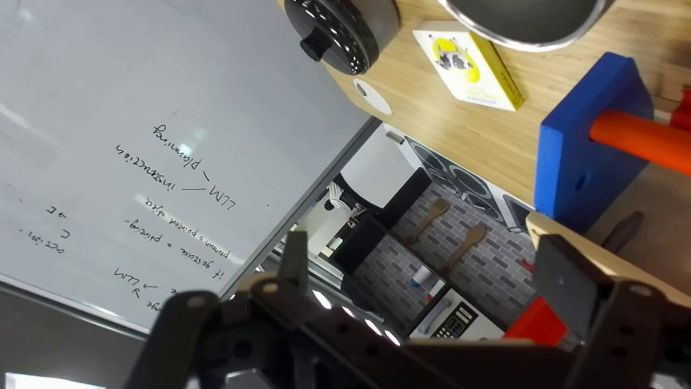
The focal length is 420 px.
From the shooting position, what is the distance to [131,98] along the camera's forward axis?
1.130 m

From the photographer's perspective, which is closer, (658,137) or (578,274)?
(578,274)

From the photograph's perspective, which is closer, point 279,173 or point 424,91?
point 424,91

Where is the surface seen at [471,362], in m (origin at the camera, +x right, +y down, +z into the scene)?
(0.027, 0.036, 0.090)

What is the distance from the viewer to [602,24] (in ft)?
0.909

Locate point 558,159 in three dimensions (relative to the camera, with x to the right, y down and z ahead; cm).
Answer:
(12.5, -2.1, 24.7)

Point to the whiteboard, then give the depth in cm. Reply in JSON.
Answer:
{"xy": [95, 103], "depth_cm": 109.7}

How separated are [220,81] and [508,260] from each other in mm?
953

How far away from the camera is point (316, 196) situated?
1520 millimetres

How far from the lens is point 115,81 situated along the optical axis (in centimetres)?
109.8

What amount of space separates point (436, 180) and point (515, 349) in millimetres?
1183

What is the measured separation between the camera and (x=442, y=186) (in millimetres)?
1257

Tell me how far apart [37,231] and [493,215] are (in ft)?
4.091

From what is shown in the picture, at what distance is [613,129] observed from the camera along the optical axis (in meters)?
0.237

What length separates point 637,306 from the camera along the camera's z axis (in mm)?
106

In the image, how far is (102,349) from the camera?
140.8 centimetres

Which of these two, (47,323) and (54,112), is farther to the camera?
(47,323)

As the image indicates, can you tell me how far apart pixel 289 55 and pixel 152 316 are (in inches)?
38.05
